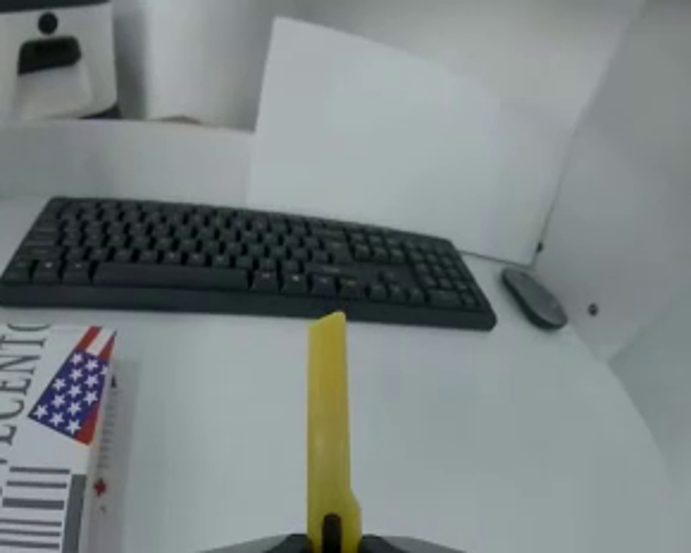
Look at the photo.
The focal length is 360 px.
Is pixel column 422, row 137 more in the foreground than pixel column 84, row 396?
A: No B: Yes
A
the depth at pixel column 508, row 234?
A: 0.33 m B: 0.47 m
B
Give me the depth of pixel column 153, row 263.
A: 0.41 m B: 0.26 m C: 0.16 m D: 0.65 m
B
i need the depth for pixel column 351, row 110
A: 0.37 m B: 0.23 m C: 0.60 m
A
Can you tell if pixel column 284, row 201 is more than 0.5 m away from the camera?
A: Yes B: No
B
